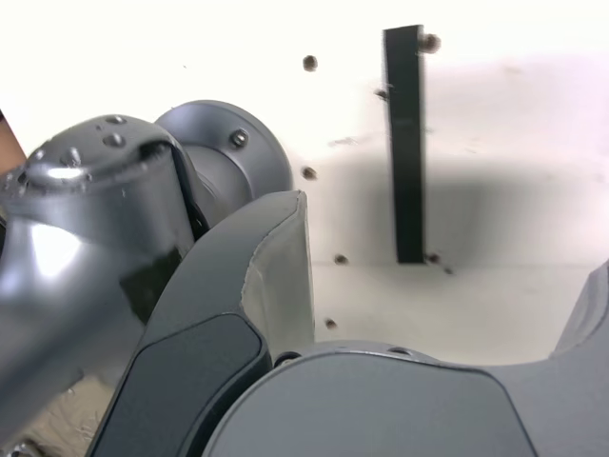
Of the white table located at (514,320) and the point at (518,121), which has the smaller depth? The point at (518,121)
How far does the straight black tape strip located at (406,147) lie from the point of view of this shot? 22.0 cm
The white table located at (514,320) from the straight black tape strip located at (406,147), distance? 15.5 cm
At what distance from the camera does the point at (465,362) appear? 30.0 cm
